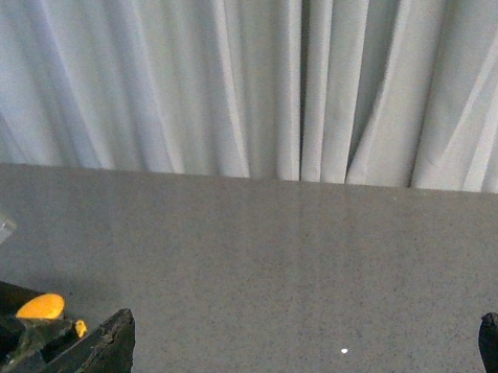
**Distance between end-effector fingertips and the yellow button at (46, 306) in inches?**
11.7 in

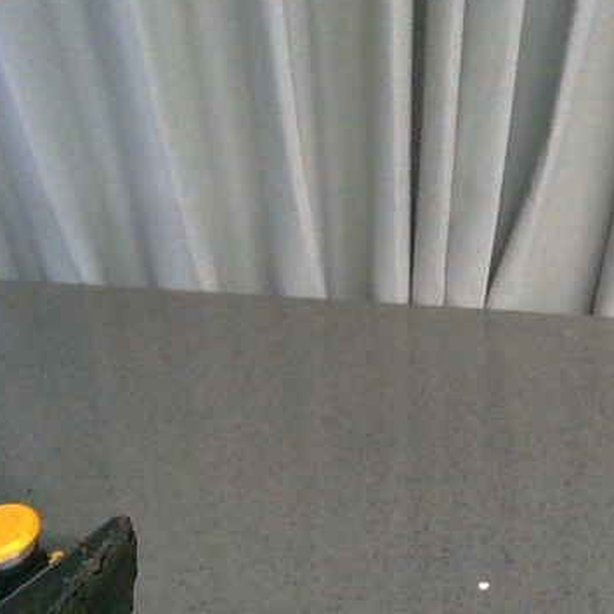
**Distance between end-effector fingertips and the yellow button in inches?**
11.4 in

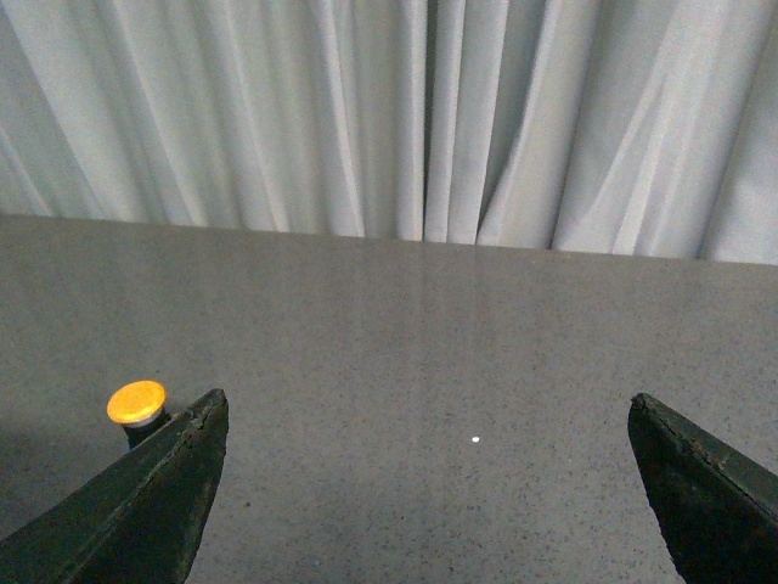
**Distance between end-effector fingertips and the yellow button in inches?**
11.4 in

